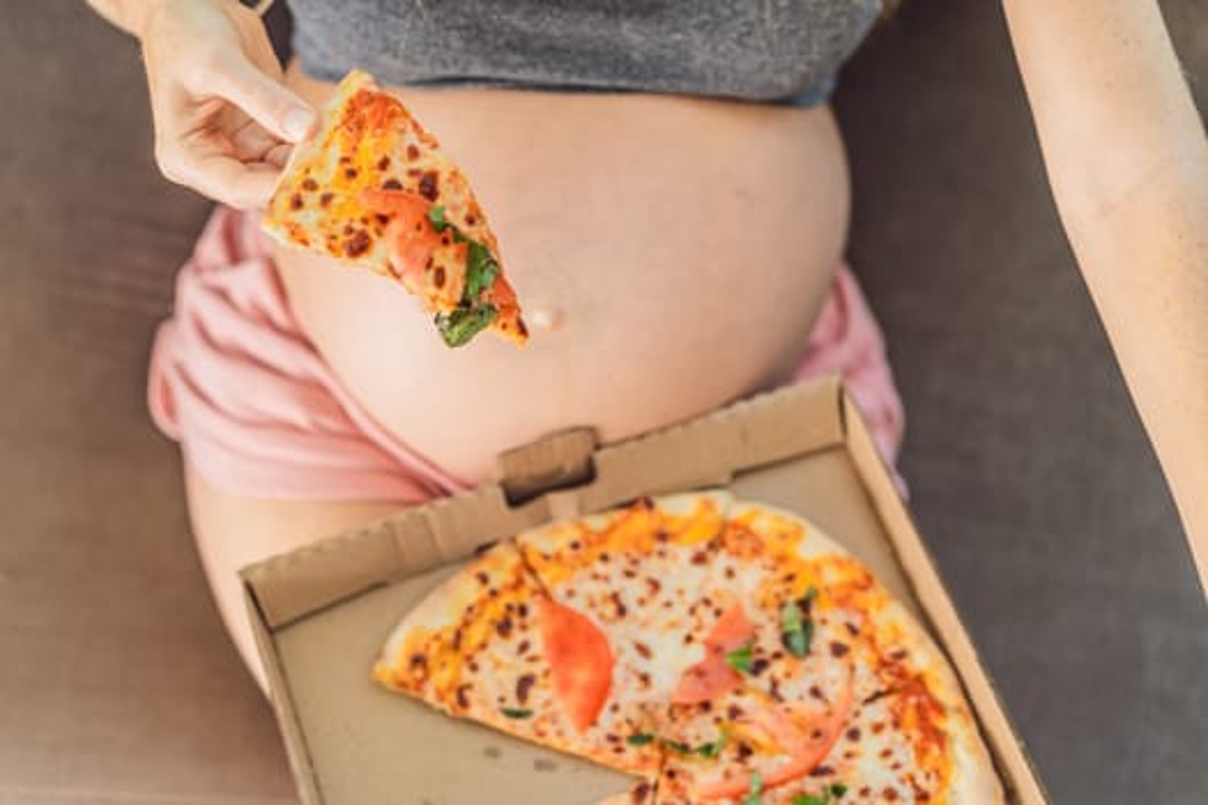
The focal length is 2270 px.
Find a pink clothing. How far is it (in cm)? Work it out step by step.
Pixel: (320, 428)
Endpoints: (148, 394), (893, 387)
Size in the image = sqrt((893 - 148)**2 + (394 - 387)**2) = 745 px
Actual size ~ 37.2 cm
Depth = focal length * actual size / size in the image = 2270 * 37.2 / 745 = 113.3 cm
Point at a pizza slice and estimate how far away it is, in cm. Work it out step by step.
Pixel: (518, 665)
Endpoints: (415, 608), (659, 755)
Size in the image = sqrt((659 - 415)**2 + (755 - 608)**2) = 285 px
Actual size ~ 13.4 cm
Depth = focal length * actual size / size in the image = 2270 * 13.4 / 285 = 106.7 cm
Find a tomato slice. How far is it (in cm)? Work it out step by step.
Pixel: (576, 661)
Endpoints: (557, 603), (592, 723)
Size in the image = sqrt((592 - 557)**2 + (723 - 603)**2) = 125 px
Actual size ~ 5.9 cm
Depth = focal length * actual size / size in the image = 2270 * 5.9 / 125 = 107.1 cm
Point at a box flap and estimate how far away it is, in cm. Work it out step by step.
Pixel: (528, 477)
Endpoints: (251, 592), (840, 394)
Size in the image = sqrt((840 - 251)**2 + (592 - 394)**2) = 621 px
Actual size ~ 30.3 cm
Depth = focal length * actual size / size in the image = 2270 * 30.3 / 621 = 110.8 cm
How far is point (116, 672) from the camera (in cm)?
112.6
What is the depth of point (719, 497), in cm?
111.9
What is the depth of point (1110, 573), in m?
1.269
